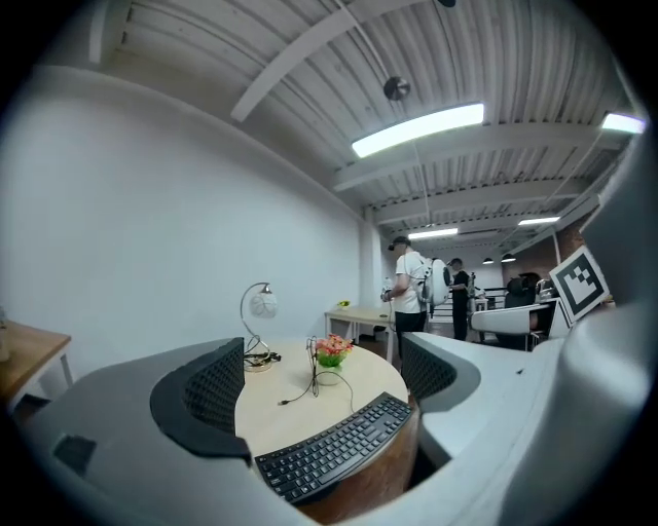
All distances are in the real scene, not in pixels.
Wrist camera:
What distance separates pixel (259, 371) from pixel (272, 121)? Reply in plain English. Answer: Going straight from pixel (259, 371) to pixel (272, 121) covers 2.29 m.
Calculate the distance from pixel (316, 287) to pixel (331, 346). Reply in plain English. Answer: Measured in 3D, the distance from pixel (316, 287) to pixel (331, 346) is 1.57 m.
What's the distance from my viewpoint to pixel (259, 371)? Reply in plain English. Answer: From the lens, pixel (259, 371) is about 0.57 m away.
From the camera, how far is pixel (245, 175)? Reply in plain English. Answer: The camera is separated from pixel (245, 175) by 1.29 m.
From the camera, how far is pixel (422, 148)? Reply in plain English. Answer: The estimated depth of pixel (422, 148) from the camera is 1.49 m.
What depth does the camera see pixel (316, 287) at? Reply in plain English. Answer: By my estimate, pixel (316, 287) is 2.11 m from the camera.
Does pixel (272, 121) lie beyond 3 m of the camera? (Y/N) Answer: N
